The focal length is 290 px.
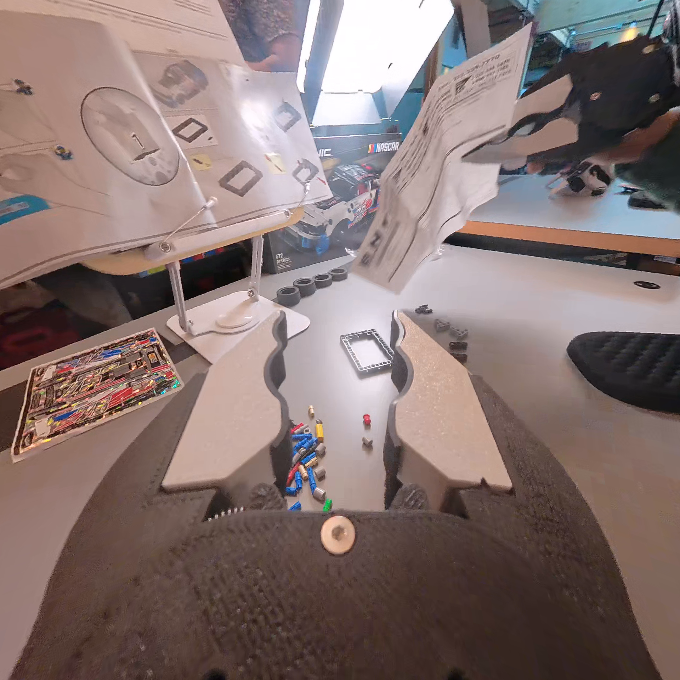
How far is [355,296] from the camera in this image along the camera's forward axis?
1.811 feet

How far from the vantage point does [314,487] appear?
0.240 m

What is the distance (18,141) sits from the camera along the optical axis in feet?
0.766

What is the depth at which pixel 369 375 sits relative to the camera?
14.20 inches

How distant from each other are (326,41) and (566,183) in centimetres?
88.9

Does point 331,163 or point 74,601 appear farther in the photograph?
point 331,163

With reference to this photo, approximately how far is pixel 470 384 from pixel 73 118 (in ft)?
1.259

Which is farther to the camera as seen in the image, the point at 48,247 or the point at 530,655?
the point at 48,247

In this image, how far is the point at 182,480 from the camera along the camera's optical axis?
62 millimetres

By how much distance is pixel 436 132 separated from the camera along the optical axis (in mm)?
292

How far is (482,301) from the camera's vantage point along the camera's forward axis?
0.504 metres

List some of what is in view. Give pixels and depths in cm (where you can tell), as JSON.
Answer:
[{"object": "instruction booklet", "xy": [147, 140], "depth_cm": 29.6}, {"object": "grey table", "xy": [515, 404]}, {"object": "sticker sheet", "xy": [95, 390], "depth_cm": 36.7}, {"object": "paper", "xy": [441, 165], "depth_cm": 29.6}, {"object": "white stand", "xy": [228, 323], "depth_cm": 46.8}]

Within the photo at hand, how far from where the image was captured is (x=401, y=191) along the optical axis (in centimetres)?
32.6

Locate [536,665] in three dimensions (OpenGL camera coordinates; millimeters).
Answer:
(26, -43, -38)

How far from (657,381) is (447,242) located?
2.051 ft

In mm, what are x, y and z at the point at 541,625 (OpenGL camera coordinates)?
(29, -41, -41)

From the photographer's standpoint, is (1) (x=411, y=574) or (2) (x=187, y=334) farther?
(2) (x=187, y=334)

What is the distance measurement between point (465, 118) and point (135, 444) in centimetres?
35.4
